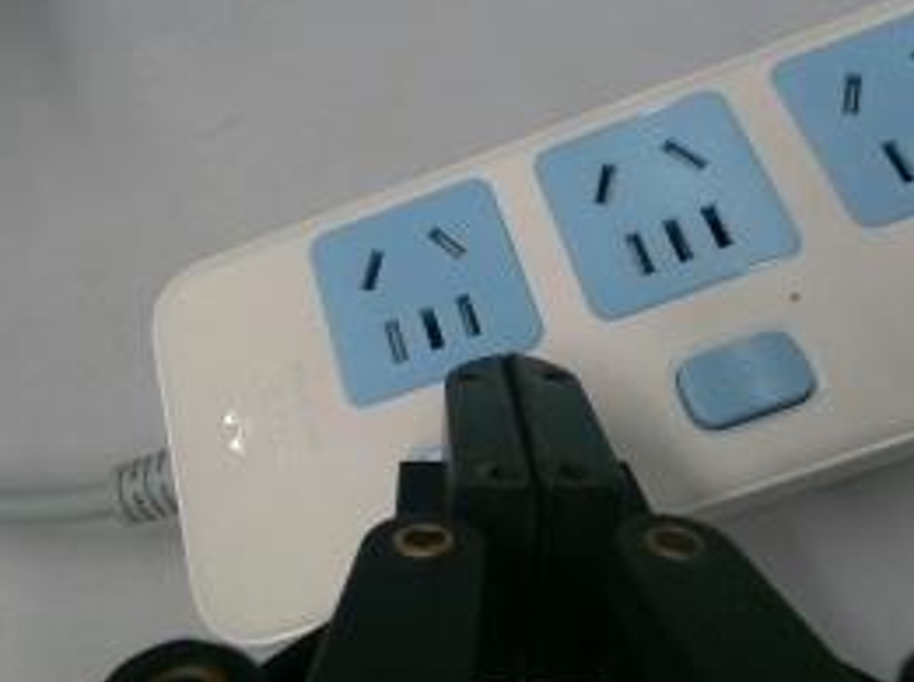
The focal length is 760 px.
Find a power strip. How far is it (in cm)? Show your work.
Location: (667, 274)
Endpoints: (600, 112), (737, 509)
Apparent size = sqrt((737 - 600)**2 + (509 - 112)**2) = 420 px
True size ~ 7.1 cm
Distance = focal length * true size / apparent size = 760 * 7.1 / 420 = 12.8 cm
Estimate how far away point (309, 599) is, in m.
0.12
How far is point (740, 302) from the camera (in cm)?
11.7
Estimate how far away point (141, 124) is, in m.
0.20
